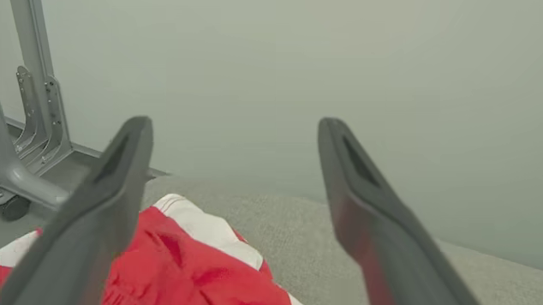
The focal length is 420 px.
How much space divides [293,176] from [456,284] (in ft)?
2.26

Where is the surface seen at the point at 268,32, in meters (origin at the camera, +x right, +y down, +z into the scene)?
(-0.004, -0.182, 0.623)

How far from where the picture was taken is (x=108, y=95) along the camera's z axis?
0.79 metres

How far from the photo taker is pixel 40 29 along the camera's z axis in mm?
747

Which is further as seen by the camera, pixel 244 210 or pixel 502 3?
pixel 502 3

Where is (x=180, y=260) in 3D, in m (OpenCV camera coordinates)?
(-0.059, 0.069, 0.273)

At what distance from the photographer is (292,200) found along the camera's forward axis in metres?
0.43

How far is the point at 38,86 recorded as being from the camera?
0.81 meters

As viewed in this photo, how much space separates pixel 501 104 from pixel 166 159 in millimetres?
577

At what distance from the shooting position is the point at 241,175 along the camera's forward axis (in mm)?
791

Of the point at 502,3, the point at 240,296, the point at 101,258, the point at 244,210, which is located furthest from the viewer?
the point at 502,3

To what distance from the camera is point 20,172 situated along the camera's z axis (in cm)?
78.7

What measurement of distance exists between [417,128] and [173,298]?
1.674 ft

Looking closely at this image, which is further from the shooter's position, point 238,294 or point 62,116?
point 62,116

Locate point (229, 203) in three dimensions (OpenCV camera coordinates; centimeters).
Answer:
(-4.1, 4.9, 41.5)

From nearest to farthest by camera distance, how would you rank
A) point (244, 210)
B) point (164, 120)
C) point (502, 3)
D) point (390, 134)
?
point (244, 210) < point (502, 3) < point (390, 134) < point (164, 120)

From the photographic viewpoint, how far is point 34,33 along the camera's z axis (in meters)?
0.75

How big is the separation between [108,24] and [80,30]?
6.8 centimetres

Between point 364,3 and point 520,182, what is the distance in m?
0.34

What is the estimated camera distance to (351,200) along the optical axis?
0.09 meters

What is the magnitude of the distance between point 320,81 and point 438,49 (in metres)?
0.17

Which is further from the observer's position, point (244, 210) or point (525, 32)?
point (525, 32)

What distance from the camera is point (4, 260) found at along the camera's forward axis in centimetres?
25.4
